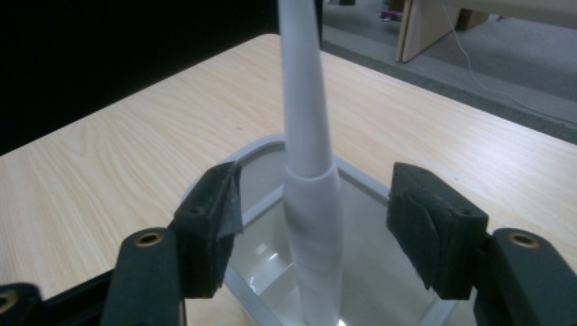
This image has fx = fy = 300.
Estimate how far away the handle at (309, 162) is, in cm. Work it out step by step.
Real size ≈ 1.5 cm
Endpoints: (286, 164), (332, 161)
Size in pixels = sqrt((332 - 286)^2 + (164 - 161)^2) = 46 px
Distance = focal length * real size / size in pixels = 300 * 1.5 / 46 = 9.8 cm
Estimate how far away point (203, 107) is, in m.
0.38
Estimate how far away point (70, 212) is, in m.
0.28
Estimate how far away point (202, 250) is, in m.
0.07
